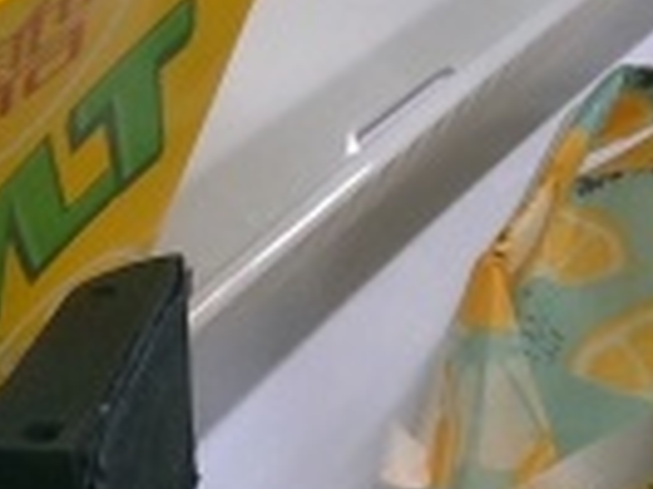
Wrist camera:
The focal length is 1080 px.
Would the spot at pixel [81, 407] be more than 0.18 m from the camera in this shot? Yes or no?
No.
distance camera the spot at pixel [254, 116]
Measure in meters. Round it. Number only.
0.22
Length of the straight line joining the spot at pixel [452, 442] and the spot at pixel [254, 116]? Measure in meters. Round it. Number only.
0.09
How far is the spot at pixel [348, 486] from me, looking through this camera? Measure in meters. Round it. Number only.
0.19
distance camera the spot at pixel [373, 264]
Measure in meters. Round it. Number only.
0.22
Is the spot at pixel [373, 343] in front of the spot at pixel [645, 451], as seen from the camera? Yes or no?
No.
